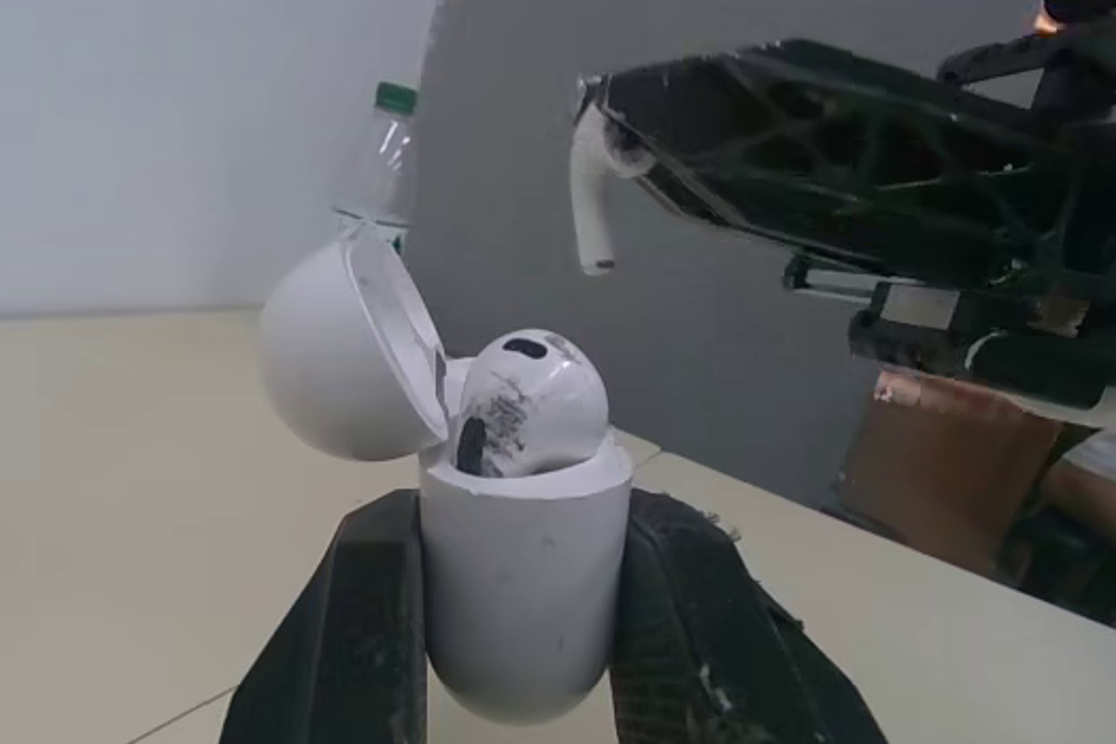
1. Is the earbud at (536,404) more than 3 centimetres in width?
No
